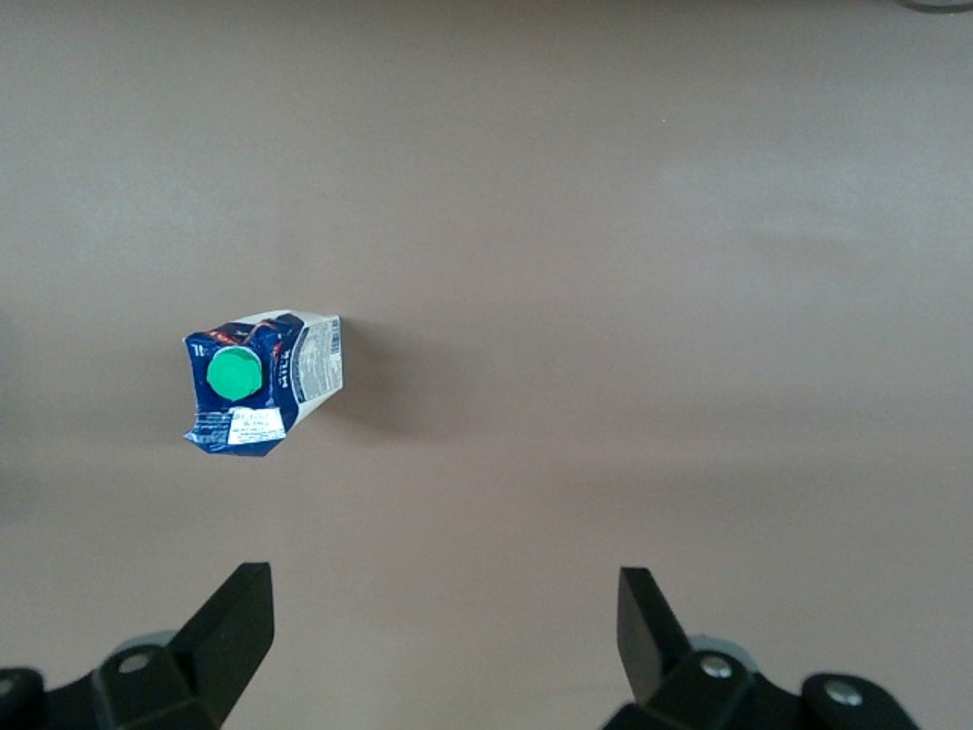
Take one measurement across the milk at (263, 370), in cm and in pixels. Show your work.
Actual span ≈ 9.5 cm
Endpoints: (263, 314), (265, 454)
Span in the image = √((265 - 263)² + (454 - 314)²) = 140 px
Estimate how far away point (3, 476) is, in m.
0.565
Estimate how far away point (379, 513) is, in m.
0.589
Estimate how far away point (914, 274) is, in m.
0.578
